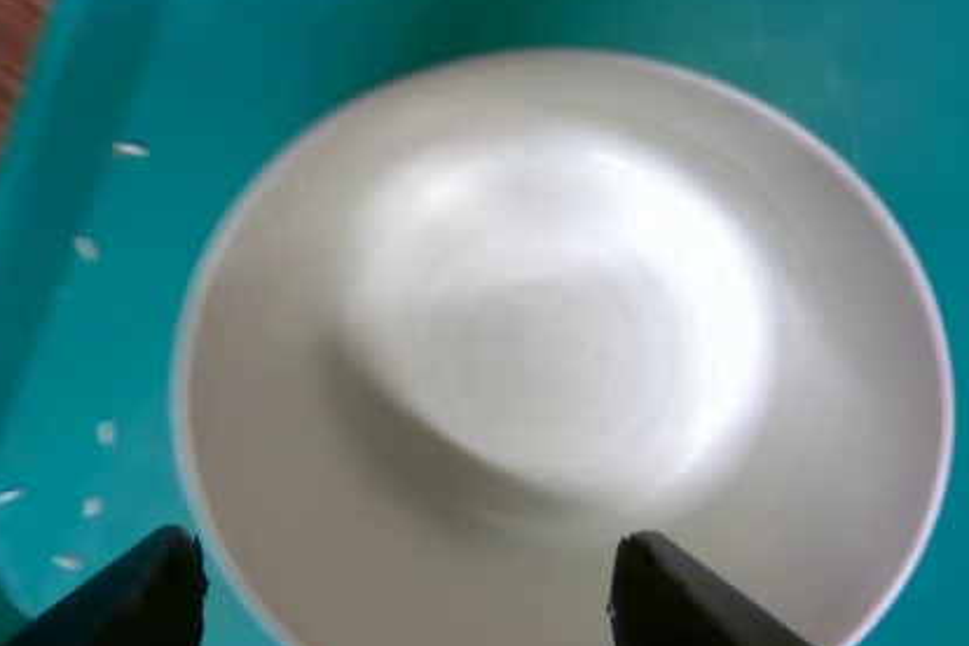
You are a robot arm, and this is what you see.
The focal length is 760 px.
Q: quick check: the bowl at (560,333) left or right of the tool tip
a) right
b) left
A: a
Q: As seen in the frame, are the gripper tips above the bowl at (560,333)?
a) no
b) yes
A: a
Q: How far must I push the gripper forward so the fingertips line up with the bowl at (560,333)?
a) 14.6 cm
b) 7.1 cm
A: b
